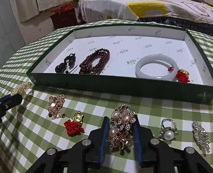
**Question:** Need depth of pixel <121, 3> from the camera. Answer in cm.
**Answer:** I'd say 45.3 centimetres.

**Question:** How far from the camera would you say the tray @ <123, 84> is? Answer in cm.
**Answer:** I'd estimate 14.4 centimetres.

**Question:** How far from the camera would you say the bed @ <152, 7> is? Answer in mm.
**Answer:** Roughly 441 millimetres.

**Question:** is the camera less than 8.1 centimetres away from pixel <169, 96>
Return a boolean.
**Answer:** False

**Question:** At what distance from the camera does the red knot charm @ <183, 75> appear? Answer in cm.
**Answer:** 15.1 centimetres or so.

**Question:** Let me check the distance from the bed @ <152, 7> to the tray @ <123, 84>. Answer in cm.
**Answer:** That's roughly 51.9 centimetres.

